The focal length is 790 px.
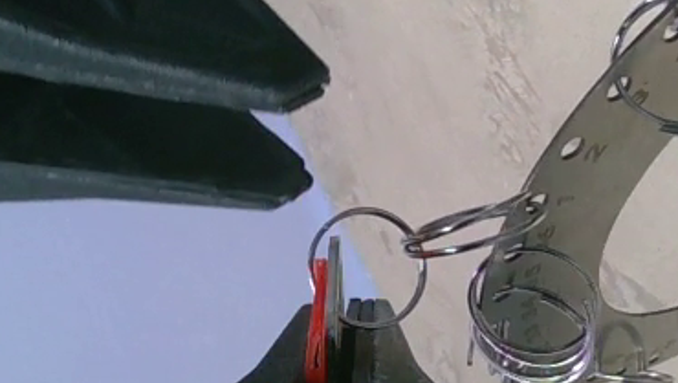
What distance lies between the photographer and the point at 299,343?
11.9 cm

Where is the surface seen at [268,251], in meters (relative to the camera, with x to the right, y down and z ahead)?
(-0.070, 0.061, 0.809)

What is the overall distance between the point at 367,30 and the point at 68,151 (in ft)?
1.625

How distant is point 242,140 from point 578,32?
314 millimetres

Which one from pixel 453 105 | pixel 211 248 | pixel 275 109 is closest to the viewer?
pixel 275 109

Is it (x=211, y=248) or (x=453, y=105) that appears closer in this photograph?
(x=453, y=105)

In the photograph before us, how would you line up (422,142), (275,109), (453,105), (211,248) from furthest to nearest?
(211,248) → (422,142) → (453,105) → (275,109)

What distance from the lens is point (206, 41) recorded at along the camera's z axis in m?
0.140

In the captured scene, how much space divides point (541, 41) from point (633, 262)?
5.55 inches

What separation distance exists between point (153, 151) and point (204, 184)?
0.045 ft

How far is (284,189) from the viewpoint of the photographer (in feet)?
0.533

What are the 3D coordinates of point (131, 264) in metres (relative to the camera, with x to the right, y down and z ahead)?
(-0.198, 0.070, 0.769)

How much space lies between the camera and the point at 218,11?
0.145 m

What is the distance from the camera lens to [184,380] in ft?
2.397

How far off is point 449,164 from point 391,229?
136 mm

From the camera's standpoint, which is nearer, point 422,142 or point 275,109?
point 275,109

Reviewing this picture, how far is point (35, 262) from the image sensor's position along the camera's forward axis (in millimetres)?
746

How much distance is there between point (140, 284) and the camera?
2.500ft

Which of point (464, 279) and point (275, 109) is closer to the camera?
point (275, 109)

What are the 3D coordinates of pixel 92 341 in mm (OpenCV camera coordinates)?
(-221, 136, 727)

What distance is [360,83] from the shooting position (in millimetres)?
675

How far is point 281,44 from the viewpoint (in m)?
0.142

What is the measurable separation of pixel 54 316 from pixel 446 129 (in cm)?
40.1
